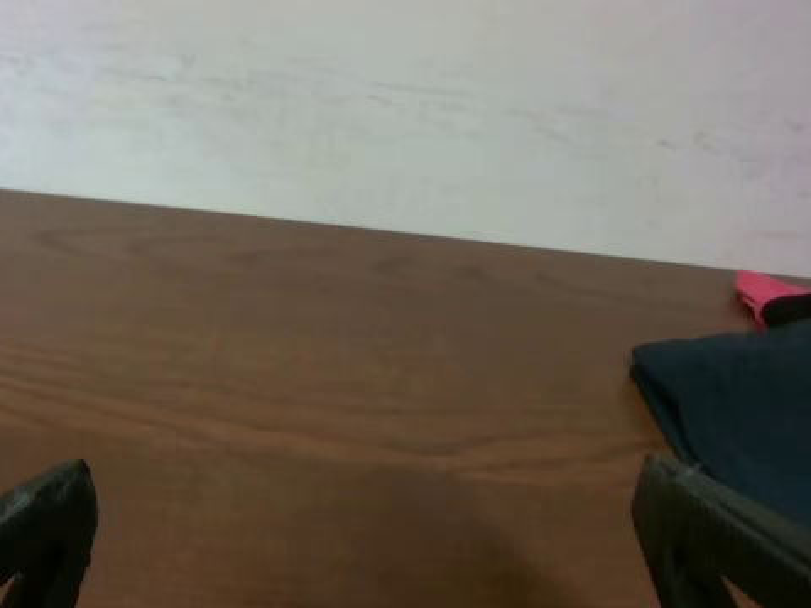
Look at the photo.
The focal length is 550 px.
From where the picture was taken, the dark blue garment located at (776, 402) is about 349 millimetres away.
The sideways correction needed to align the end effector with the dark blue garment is 266 millimetres to the right.
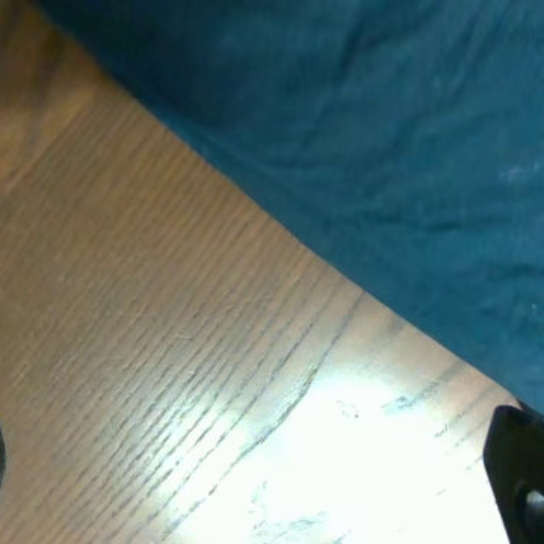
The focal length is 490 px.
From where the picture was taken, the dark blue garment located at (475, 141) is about 210 millimetres away.
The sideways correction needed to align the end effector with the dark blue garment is 100 millimetres to the right.
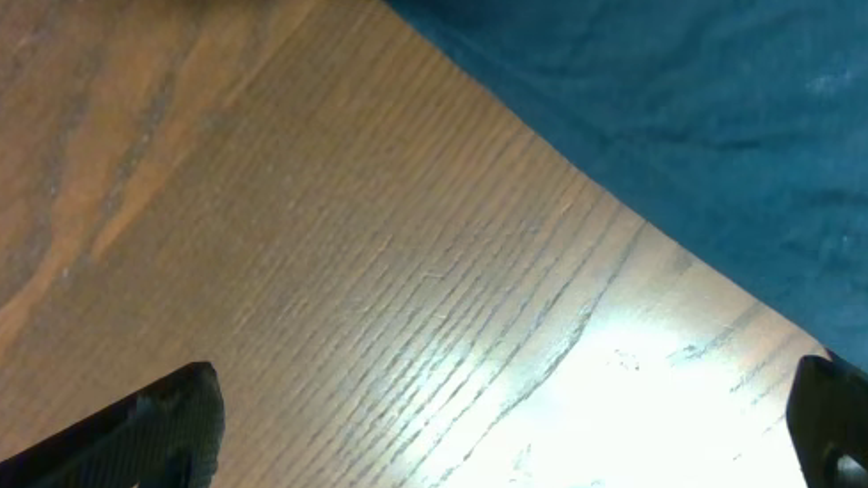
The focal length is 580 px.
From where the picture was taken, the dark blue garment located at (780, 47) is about 210 millimetres away.
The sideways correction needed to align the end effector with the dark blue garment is 102 millimetres to the right.
